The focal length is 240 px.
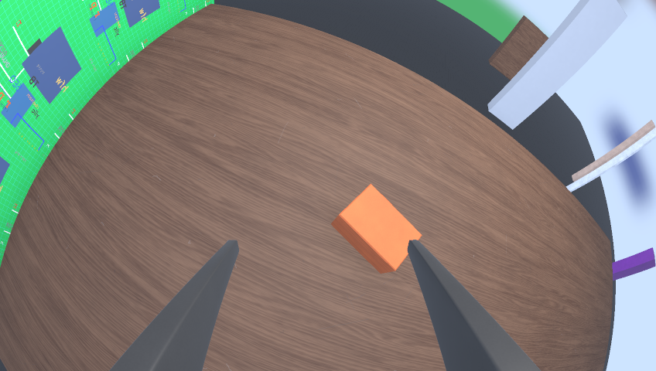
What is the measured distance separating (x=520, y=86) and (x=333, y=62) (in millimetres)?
1831

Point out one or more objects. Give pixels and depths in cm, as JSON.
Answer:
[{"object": "block", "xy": [376, 229], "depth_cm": 22.8}]

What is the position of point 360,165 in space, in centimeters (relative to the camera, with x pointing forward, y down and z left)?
(30.1, -2.6, -4.2)

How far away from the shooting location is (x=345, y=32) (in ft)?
5.32

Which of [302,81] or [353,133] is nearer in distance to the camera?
[353,133]

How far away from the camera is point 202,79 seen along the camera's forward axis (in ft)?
1.01

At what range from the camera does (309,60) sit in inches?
14.48

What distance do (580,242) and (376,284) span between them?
2.133 ft

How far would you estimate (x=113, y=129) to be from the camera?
24.2cm

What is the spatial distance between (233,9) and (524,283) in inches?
31.51

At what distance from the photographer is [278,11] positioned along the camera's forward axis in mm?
1601

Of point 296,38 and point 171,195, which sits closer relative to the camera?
point 171,195

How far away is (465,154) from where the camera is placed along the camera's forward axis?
0.36 m

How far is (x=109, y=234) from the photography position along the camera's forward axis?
0.630 feet

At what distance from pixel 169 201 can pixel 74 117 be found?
11.35 inches

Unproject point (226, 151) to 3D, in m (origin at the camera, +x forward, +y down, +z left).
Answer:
(0.268, -0.041, 0.123)

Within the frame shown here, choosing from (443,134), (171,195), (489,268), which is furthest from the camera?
(443,134)

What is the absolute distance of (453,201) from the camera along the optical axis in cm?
31.1
